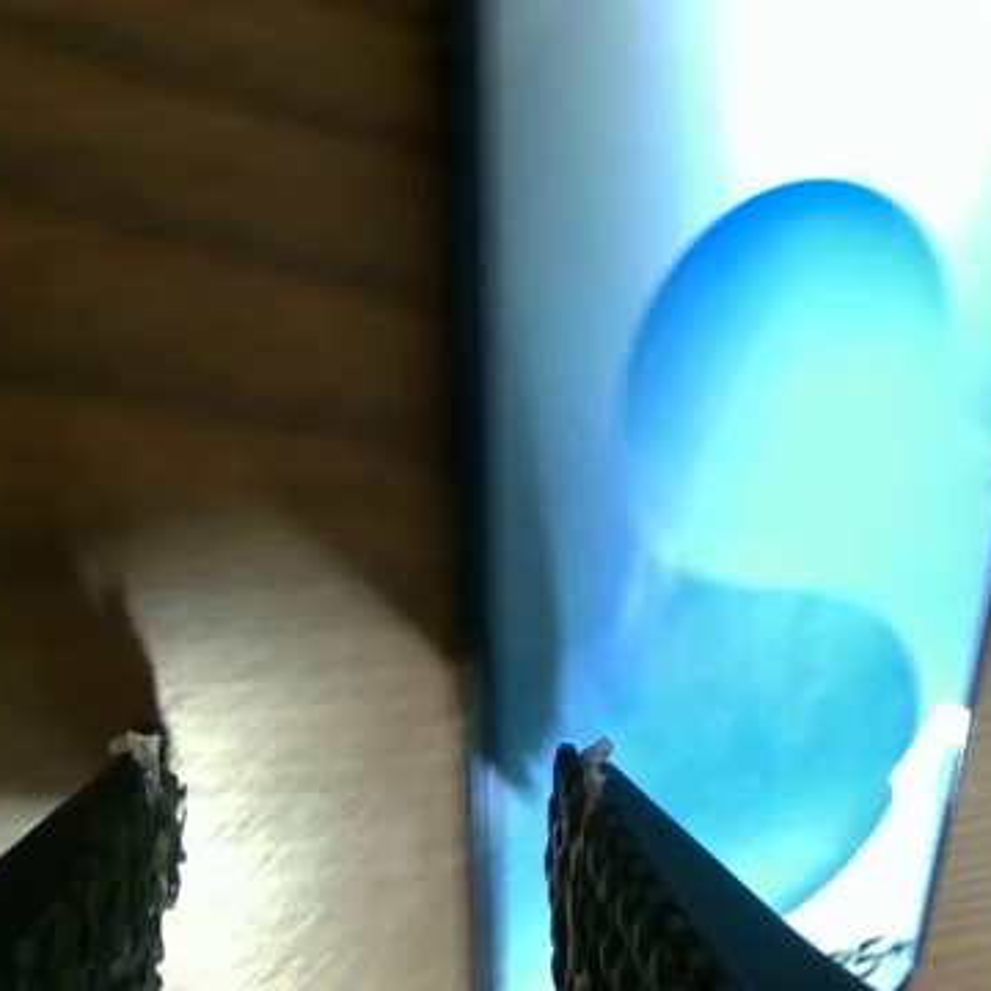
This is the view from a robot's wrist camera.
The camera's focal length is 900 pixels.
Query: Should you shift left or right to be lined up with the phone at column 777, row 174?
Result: Easy: right.
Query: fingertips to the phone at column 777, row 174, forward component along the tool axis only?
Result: 25 millimeters in the pointing direction.
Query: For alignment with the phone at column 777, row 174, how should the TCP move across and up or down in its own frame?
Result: You'd move 42 millimeters to the right and 62 millimeters up.
